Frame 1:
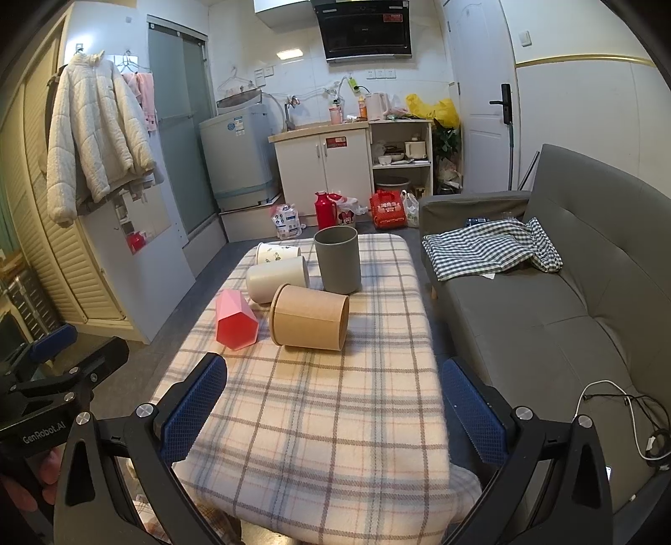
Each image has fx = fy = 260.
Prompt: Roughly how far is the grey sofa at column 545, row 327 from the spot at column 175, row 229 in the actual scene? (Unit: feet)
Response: 6.3

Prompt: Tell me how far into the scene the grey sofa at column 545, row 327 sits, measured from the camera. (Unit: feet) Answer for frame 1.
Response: 1.7

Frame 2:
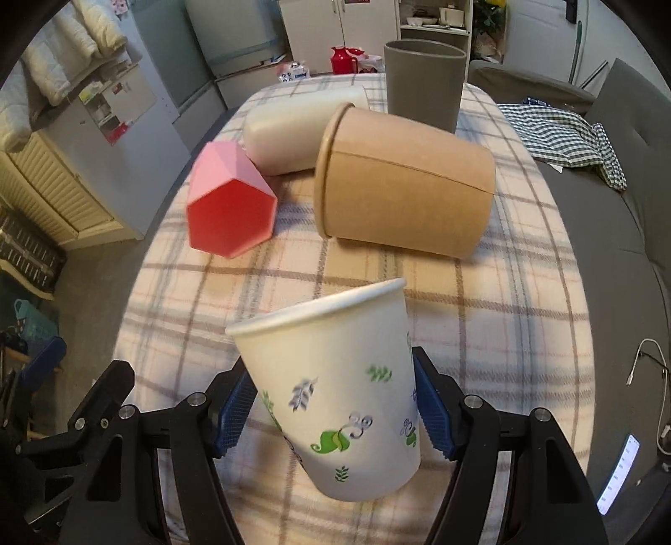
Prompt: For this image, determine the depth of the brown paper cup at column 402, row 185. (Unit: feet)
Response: 0.4

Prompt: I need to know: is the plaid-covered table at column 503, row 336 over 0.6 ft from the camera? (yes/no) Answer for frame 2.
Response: no

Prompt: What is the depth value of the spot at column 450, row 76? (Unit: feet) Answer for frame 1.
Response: 5.1

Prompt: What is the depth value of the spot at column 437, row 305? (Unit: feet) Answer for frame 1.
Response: 3.6

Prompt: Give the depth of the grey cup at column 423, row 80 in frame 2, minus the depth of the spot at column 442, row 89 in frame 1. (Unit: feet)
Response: -5.0

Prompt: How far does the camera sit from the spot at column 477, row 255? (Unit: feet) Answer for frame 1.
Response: 2.7

